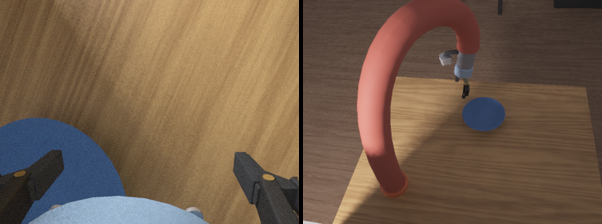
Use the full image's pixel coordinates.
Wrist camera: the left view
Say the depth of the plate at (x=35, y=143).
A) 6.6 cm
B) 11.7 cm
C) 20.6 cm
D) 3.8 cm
C
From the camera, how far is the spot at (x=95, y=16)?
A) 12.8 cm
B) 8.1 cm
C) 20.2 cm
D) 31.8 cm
C
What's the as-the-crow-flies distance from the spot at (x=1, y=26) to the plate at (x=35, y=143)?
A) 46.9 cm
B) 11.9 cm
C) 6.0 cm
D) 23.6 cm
B
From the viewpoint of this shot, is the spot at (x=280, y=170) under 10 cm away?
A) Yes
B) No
B
